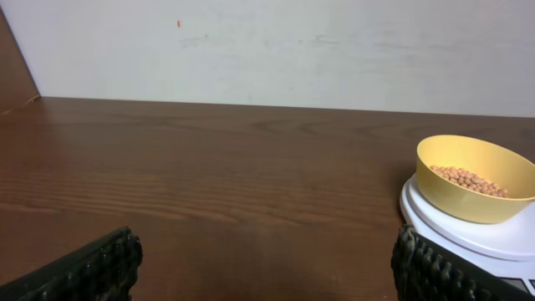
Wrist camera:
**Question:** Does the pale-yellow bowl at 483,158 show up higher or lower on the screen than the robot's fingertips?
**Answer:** Higher.

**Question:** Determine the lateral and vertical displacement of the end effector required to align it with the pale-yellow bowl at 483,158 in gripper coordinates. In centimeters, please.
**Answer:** Right by 26.2 cm, down by 8.0 cm.

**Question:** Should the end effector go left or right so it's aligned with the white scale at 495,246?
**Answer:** Right.

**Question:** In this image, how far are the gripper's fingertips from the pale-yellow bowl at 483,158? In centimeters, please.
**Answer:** Roughly 35.2 cm.

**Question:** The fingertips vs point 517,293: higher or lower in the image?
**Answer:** Higher.

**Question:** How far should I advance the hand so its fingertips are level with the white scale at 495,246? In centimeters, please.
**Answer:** Roughly 12.0 cm.

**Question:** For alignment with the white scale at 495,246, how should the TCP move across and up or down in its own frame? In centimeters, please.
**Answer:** Right by 21.6 cm, down by 12.2 cm.

